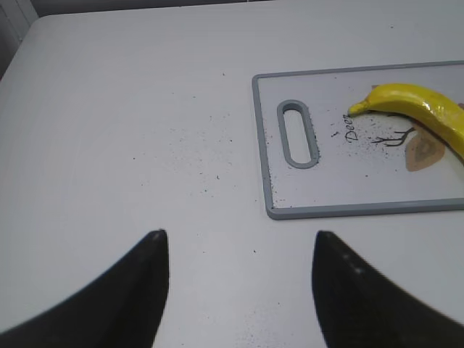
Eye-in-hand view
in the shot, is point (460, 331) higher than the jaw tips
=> no
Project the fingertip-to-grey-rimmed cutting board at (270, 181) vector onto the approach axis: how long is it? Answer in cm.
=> 26.2 centimeters
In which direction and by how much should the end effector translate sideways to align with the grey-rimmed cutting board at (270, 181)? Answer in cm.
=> right 3.6 centimeters
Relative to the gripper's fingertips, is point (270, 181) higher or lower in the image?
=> higher
